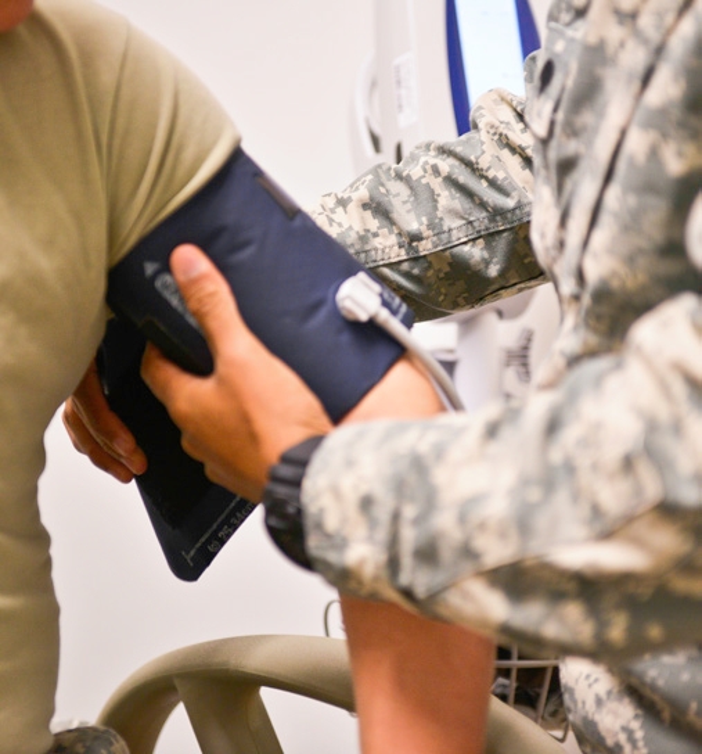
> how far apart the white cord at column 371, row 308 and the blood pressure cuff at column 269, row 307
6 cm
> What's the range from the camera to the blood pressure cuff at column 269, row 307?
82 cm
